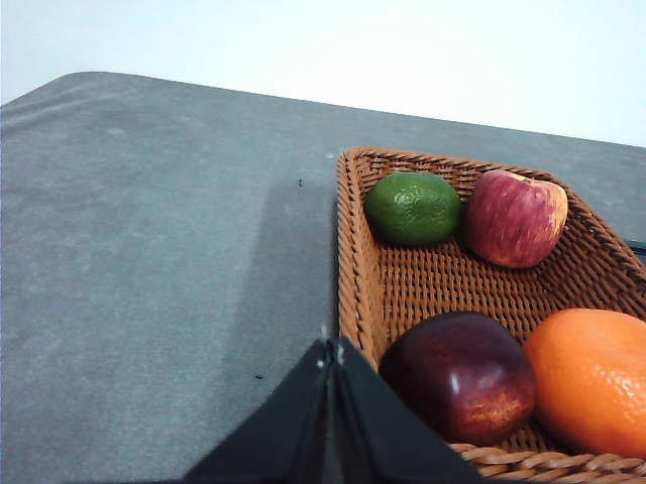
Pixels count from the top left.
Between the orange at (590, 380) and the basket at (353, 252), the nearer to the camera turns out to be the orange.
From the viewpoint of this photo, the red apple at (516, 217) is 325mm away.
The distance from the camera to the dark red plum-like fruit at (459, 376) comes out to 189mm.
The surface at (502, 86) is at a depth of 692mm.
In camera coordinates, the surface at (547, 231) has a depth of 327mm.
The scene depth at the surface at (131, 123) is 534mm.
